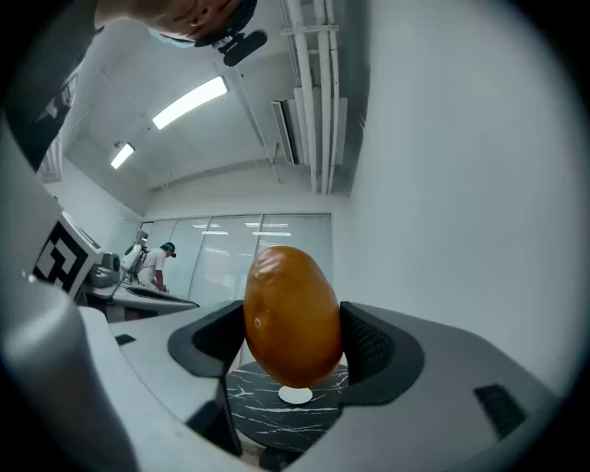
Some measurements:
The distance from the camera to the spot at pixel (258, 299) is 2.4 in.
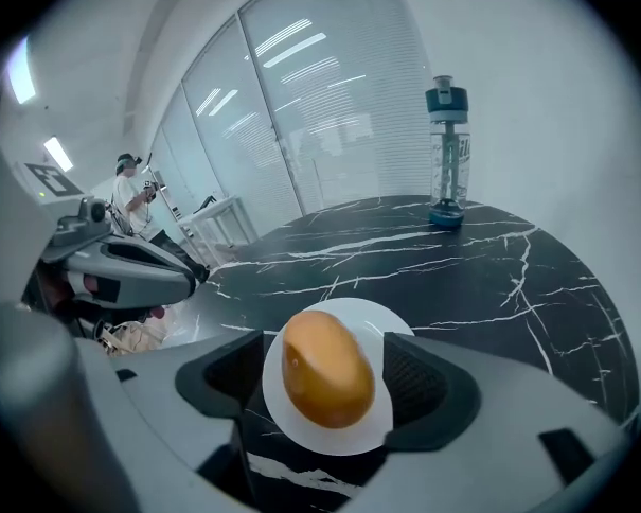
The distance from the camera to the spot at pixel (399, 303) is 6.9 in.
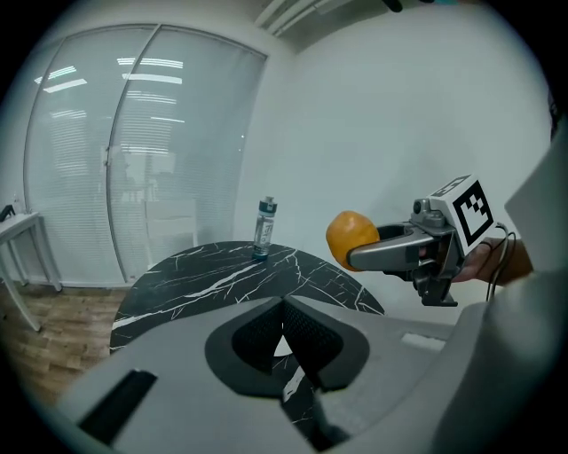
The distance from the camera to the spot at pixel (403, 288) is 17.5 in.
